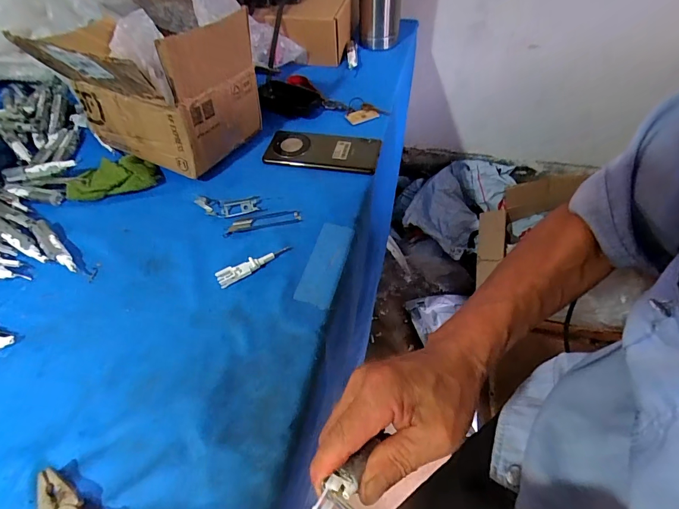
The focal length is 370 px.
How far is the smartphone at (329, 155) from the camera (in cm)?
54.6
